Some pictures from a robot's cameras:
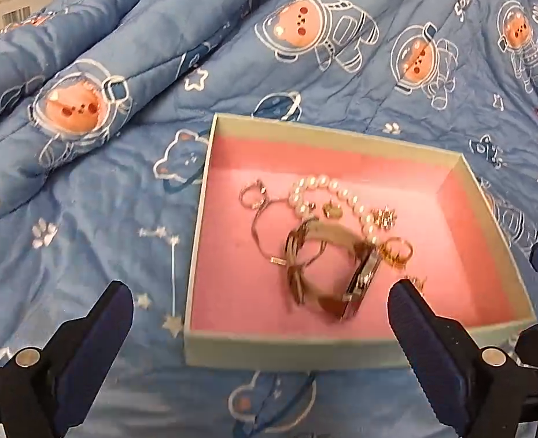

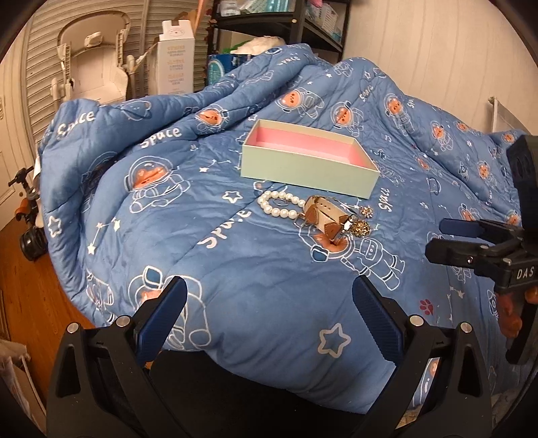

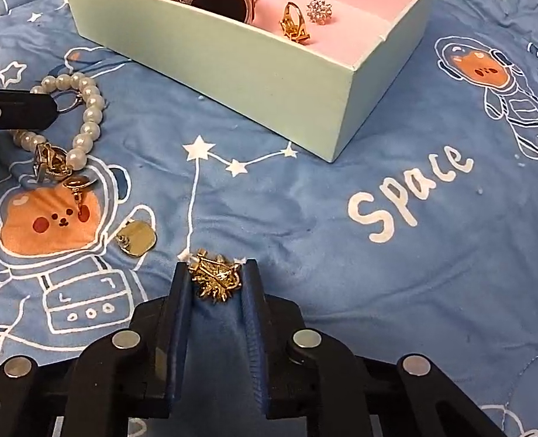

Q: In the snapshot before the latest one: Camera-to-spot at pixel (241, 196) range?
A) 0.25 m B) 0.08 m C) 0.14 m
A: A
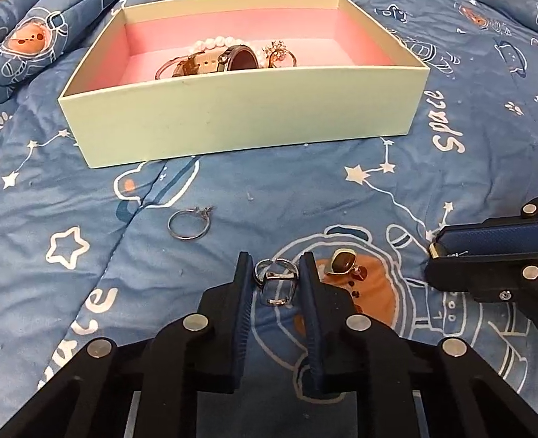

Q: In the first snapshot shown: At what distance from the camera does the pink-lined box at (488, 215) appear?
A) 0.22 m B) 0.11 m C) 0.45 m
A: A
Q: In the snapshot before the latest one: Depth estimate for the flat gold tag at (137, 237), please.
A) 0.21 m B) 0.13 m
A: B
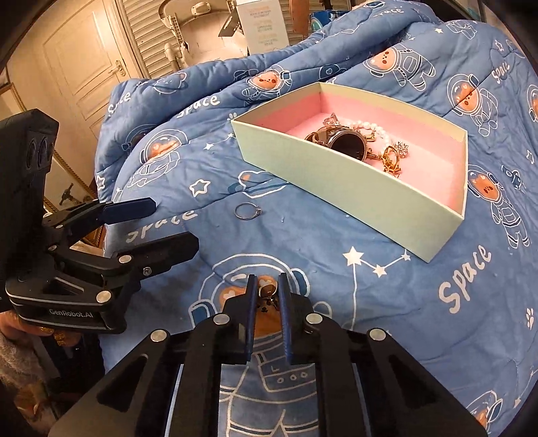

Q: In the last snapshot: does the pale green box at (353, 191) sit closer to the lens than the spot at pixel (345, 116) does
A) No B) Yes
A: B
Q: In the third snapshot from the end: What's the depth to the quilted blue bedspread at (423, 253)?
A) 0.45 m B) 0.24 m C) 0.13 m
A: C
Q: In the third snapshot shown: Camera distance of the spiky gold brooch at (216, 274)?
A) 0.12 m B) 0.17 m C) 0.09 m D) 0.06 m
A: A
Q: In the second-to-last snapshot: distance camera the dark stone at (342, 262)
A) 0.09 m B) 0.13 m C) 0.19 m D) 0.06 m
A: B
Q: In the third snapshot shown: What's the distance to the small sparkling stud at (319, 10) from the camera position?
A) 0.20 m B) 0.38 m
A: A
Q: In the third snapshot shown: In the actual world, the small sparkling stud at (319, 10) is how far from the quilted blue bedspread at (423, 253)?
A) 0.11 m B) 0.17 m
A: B
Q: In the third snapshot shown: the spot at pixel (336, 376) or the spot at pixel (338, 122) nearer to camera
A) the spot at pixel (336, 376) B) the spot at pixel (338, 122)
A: A
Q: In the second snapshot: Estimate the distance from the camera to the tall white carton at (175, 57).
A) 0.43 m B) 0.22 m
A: A
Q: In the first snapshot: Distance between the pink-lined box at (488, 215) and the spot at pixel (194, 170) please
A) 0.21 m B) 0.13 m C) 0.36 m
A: A
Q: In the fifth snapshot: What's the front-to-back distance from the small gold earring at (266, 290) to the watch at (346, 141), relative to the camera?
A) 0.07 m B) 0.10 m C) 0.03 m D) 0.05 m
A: C
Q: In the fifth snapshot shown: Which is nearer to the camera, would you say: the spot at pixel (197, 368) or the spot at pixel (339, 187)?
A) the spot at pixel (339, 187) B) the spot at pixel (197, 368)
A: B
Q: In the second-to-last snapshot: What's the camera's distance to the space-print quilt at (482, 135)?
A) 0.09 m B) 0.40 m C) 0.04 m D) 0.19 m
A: D
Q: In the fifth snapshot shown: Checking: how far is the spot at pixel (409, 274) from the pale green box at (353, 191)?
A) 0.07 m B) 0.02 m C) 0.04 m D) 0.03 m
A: A
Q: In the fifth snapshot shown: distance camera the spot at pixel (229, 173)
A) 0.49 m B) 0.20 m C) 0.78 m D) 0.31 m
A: B
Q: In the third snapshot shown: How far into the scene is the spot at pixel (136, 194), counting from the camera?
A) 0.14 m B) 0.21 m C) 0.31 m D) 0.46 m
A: A
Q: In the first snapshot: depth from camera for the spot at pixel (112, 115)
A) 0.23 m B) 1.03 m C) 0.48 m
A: A
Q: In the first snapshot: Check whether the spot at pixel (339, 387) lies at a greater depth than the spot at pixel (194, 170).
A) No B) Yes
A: A
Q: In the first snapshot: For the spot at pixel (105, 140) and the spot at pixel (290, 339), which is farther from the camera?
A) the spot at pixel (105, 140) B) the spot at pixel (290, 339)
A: A
